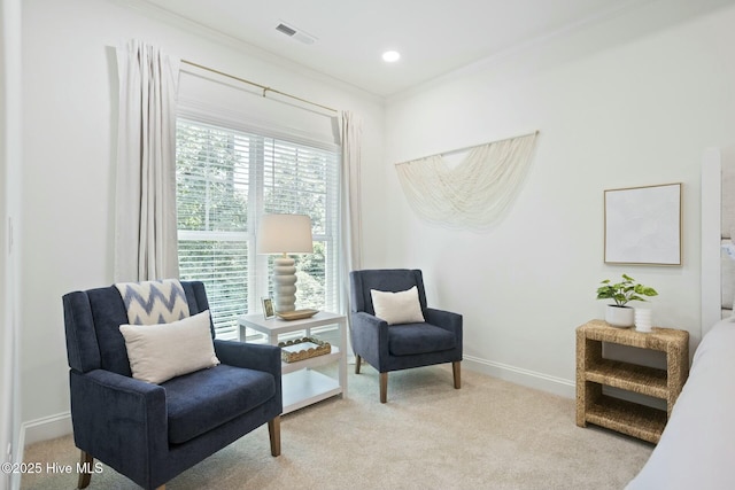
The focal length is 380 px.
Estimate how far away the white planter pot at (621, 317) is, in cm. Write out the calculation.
Opposite edges: (604, 316), (634, 316)
Real size ≈ 18.3 cm
Apparent size = 634 - 604 = 30 px
Distance = focal length × real size / apparent size = 380 × 18.3 / 30 = 231.8 cm
